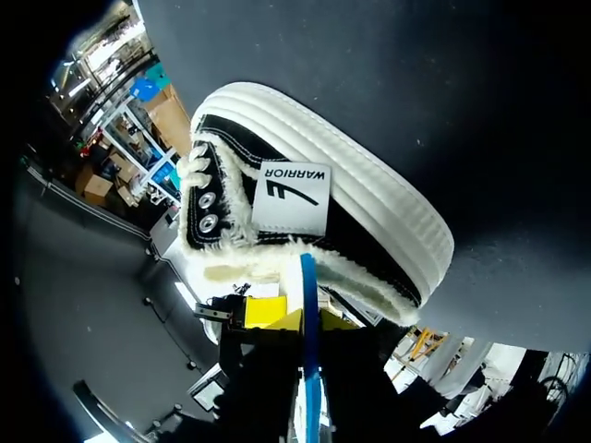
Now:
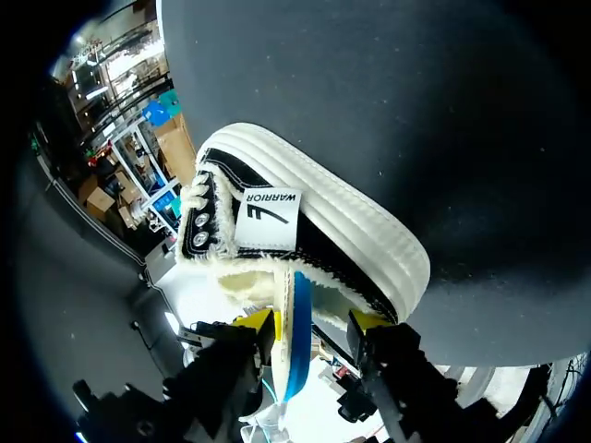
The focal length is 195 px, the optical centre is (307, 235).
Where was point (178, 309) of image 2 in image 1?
[189, 279]
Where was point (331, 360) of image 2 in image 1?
[340, 316]
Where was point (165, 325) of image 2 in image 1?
[177, 295]
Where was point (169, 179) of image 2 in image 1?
[166, 150]
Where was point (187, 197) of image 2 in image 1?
[186, 173]
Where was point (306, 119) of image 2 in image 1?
[326, 82]
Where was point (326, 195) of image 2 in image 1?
[353, 171]
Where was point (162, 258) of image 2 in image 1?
[167, 229]
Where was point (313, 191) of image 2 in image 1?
[338, 166]
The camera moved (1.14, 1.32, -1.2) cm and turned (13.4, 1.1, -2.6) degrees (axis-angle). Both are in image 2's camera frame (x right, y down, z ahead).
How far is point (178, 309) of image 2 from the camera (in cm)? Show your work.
Same point in image 1: (189, 279)
Lens distortion: too large to triangulate
Estimated depth ≈ 296.5 cm
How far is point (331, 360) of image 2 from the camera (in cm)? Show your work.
Same point in image 1: (340, 316)
Lens distortion: too large to triangulate
Estimated depth ≈ 136.4 cm
